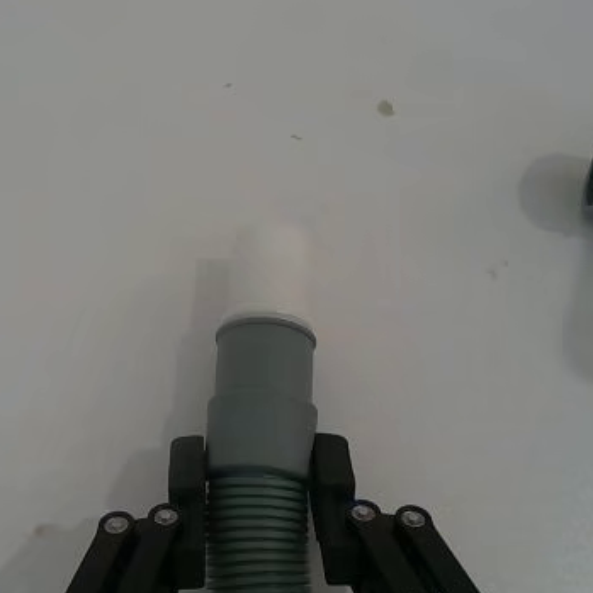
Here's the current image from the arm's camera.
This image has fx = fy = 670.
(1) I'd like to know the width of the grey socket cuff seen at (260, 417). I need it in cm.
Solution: 2.4 centimeters
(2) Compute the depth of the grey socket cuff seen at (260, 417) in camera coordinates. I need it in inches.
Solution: 6.5 inches
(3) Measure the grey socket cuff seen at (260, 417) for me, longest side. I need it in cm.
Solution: 3.9 centimeters
